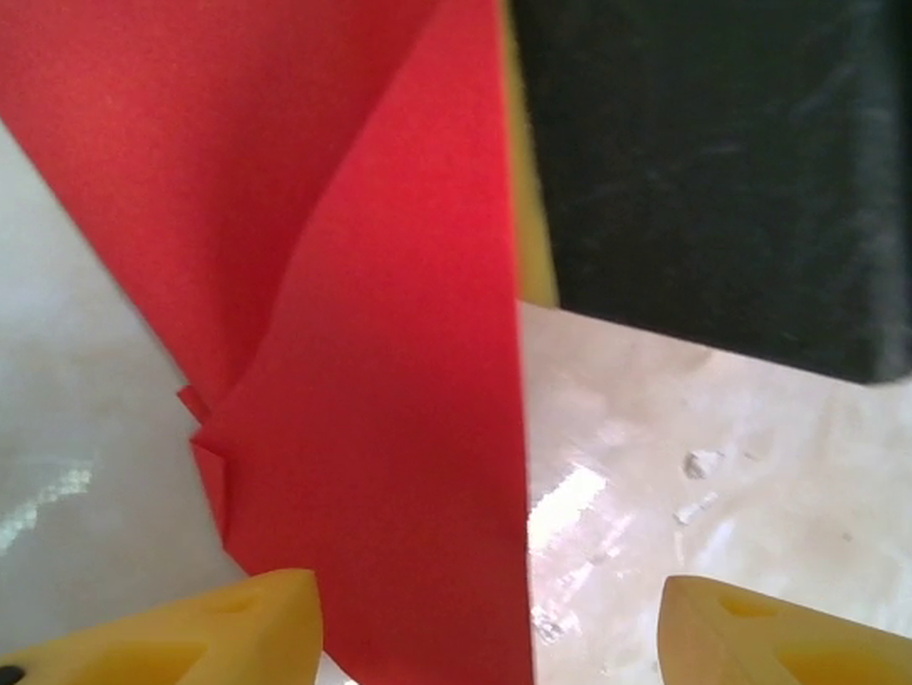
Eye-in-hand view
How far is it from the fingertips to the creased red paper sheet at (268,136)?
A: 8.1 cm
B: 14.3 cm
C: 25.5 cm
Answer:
A
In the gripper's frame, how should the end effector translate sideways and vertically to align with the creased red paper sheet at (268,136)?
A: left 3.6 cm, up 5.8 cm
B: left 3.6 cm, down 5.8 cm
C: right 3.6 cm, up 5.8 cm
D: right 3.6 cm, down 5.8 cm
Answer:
A
